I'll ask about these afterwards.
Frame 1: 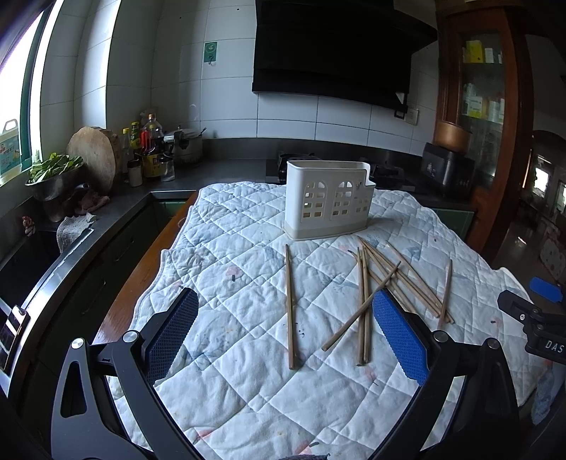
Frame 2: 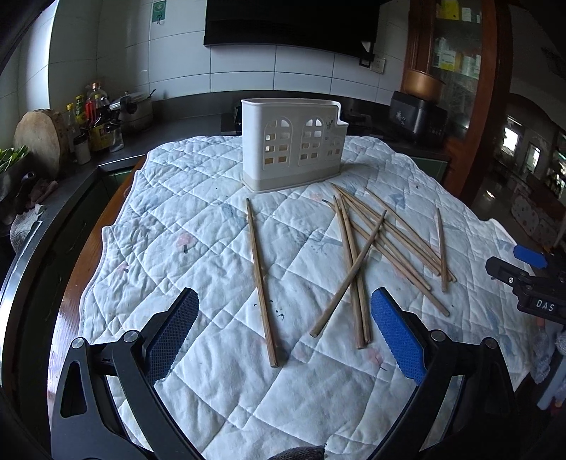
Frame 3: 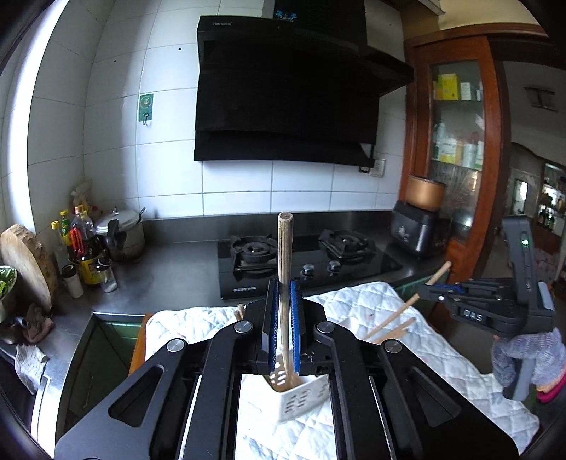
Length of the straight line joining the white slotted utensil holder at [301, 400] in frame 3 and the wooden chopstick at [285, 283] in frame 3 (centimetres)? I get 26.9 centimetres.
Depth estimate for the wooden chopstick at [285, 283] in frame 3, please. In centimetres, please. It's about 11.8 centimetres away.
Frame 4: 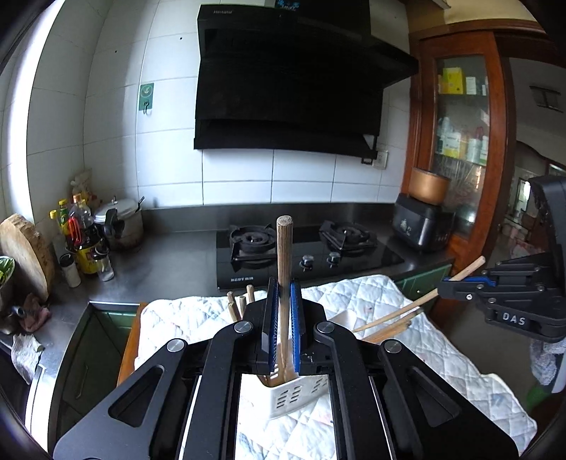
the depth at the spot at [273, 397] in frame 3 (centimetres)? It's 22.4 centimetres away.
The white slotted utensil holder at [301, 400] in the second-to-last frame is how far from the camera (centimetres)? Depth: 25.6 centimetres.
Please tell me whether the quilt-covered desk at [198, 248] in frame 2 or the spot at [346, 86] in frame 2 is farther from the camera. The spot at [346, 86] in frame 2, I'd say.
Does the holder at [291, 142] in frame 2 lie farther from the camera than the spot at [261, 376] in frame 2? yes
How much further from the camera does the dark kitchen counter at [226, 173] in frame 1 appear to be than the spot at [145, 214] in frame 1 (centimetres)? Roughly 22.9 centimetres farther from the camera.
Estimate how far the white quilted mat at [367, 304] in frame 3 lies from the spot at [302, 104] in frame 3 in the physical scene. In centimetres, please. Best guess: 83.9 centimetres.
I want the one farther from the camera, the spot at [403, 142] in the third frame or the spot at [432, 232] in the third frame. The spot at [403, 142] in the third frame is the more distant one.
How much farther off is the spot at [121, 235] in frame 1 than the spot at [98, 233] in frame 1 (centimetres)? Around 9.5 centimetres deeper.
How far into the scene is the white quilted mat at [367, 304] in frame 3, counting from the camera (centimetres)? 60.2 centimetres.
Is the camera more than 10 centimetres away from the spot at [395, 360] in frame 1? yes
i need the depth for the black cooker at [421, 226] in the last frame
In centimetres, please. It's about 87.9 centimetres away.
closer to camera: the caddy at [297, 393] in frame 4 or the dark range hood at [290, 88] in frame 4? That's the caddy.
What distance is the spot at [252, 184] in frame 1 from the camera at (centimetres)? About 70.2 centimetres from the camera.
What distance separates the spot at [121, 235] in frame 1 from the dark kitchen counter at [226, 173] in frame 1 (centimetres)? That's roughly 52.3 centimetres.
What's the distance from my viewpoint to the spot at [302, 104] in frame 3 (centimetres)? 86.0 centimetres, roughly.
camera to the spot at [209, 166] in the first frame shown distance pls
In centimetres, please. Around 102.3 centimetres.
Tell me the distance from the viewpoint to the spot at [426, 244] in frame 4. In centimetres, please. Estimated at 88.2 centimetres.
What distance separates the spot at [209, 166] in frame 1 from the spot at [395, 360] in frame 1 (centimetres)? Estimated: 107.8 centimetres.
